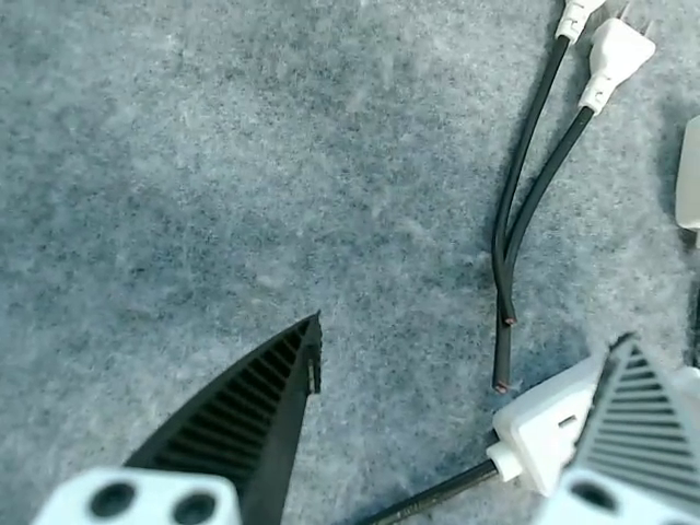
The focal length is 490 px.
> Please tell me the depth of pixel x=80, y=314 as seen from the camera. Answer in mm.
Looks like 250 mm.
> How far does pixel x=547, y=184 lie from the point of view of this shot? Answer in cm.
I'd say 26.5 cm.
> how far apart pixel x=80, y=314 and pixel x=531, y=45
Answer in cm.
27.9 cm
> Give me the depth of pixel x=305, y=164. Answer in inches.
Roughly 10.3 in.
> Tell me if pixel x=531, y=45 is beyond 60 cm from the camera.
No.
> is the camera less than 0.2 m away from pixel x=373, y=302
No.
